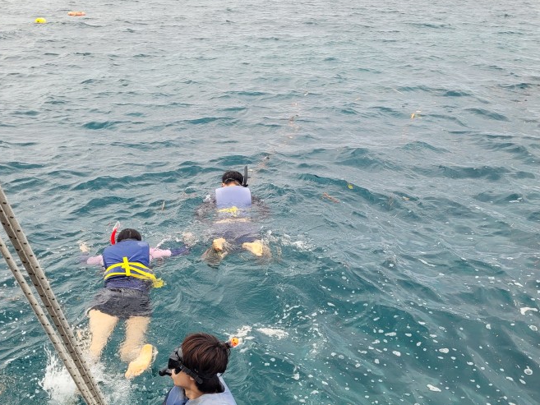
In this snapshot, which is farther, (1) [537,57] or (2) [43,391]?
(1) [537,57]

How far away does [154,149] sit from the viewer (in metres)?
12.9

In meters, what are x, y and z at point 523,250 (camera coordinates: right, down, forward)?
(4.39, 0.85, 8.77)

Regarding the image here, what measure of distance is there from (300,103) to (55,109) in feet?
27.8

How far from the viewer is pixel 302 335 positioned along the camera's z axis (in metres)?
6.60

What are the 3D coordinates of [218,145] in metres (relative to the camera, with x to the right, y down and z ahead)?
(-1.46, -1.56, 13.30)

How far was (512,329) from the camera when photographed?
271 inches

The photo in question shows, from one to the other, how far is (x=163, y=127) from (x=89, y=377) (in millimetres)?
12596

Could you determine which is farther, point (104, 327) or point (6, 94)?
point (6, 94)

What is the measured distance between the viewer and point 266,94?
1850 centimetres

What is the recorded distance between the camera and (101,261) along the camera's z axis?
739 cm

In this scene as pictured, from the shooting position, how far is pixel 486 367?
20.5ft

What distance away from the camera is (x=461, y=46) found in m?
28.3

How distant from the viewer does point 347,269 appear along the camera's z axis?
8032 mm

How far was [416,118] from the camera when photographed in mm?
16006

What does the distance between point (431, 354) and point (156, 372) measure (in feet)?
11.7

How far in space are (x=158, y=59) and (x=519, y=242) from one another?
1896 cm

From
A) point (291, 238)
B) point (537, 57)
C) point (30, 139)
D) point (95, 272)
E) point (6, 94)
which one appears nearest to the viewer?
point (95, 272)

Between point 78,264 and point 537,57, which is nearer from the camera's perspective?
point 78,264

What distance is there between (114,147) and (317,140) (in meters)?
5.75

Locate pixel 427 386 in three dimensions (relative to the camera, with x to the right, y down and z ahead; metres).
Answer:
(1.90, 2.24, 5.90)

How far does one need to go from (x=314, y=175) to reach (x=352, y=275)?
4165 millimetres

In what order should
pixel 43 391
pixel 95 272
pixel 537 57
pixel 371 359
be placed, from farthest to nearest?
pixel 537 57 → pixel 95 272 → pixel 371 359 → pixel 43 391
